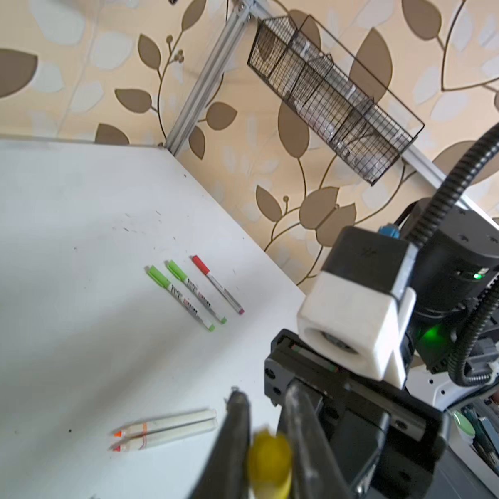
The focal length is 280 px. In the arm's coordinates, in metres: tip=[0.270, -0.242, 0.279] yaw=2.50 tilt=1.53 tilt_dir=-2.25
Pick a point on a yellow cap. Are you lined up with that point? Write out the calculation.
Yellow cap: pixel (270, 451)
Going straight down, the gripper lands: below the picture
Error right in the picture ~ -0.007 m
Error up in the picture ~ -0.019 m (measured parallel to the ground, though from here the point appears above the landing spot)
Picture right, in the arm's axes = (cos(yaw), sin(yaw)) = (cos(2.50), sin(2.50)) = (-0.801, 0.598)
Picture up, in the arm's axes = (-sin(yaw), cos(yaw)) = (-0.598, -0.801)
Move = error right * picture right + error up * picture up = -0.007 * (-0.801, 0.598) + (-0.019) * (-0.598, -0.801) = (0.017, 0.011) m
New position = tip + move = (0.270, -0.242) + (0.017, 0.011) = (0.287, -0.231) m
Distance to move = sqrt(0.017**2 + 0.011**2) = 0.02025 m
Lined up (within 0.02 m)? 0.02025 >= 0.02, so no
